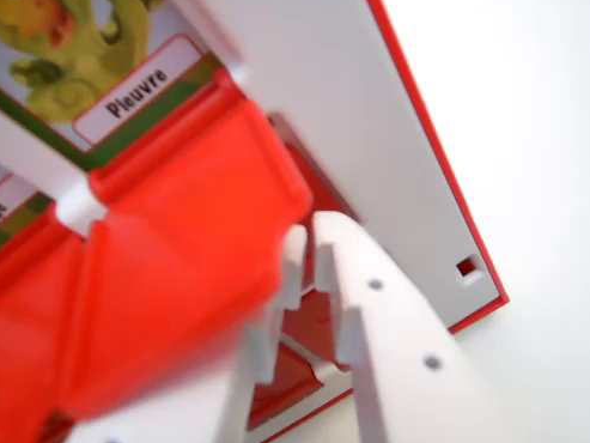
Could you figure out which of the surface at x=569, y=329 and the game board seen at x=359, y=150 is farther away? the surface at x=569, y=329
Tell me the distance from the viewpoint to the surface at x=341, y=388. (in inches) 4.7 in
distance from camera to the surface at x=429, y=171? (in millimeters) 76 mm
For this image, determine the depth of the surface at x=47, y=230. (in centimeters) 5.9 cm
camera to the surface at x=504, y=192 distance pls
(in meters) 0.121 m
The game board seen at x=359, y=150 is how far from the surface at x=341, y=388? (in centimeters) 7.8 cm
